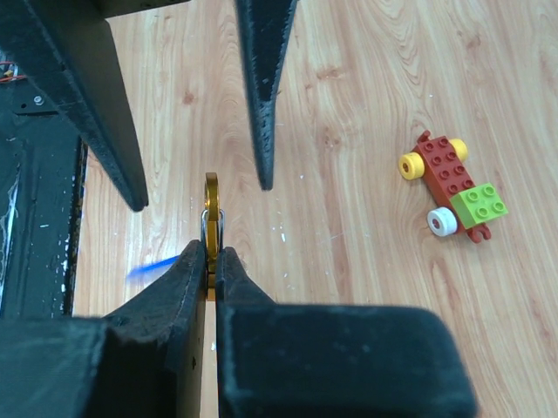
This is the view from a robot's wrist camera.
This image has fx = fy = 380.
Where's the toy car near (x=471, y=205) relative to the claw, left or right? right
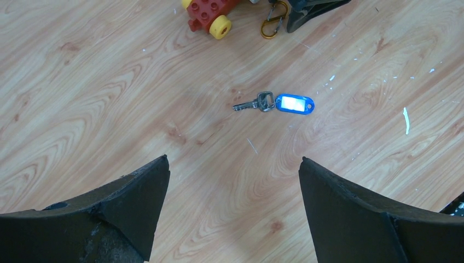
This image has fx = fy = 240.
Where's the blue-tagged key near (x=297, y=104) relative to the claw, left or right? right
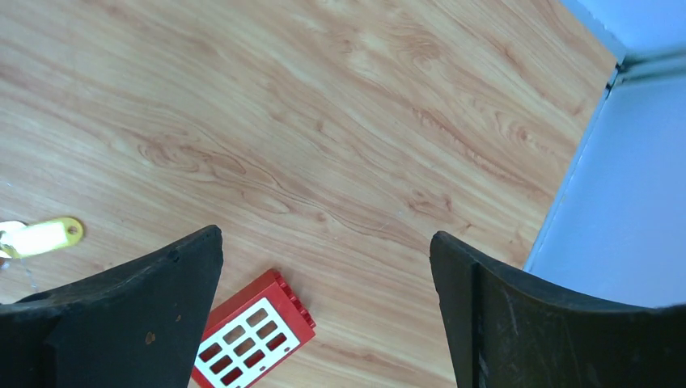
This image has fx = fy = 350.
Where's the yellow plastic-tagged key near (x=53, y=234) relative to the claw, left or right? left
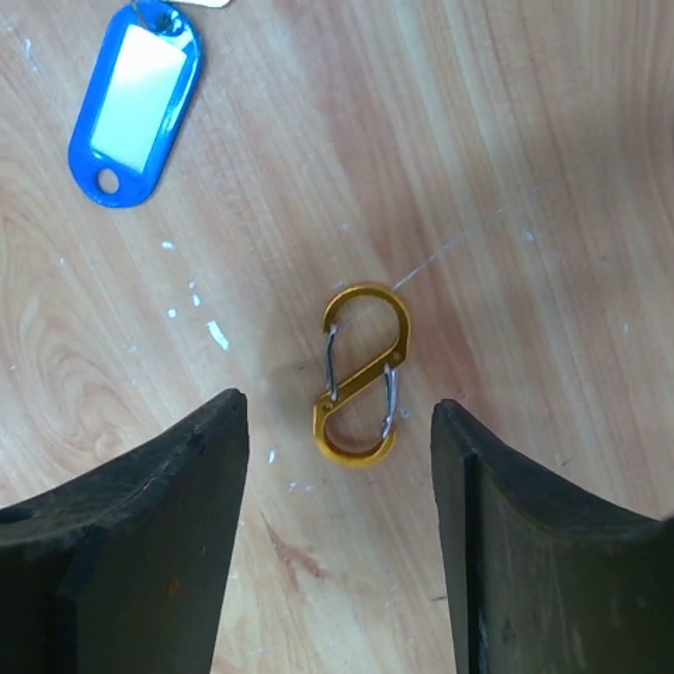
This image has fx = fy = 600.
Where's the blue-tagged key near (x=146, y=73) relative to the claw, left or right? left
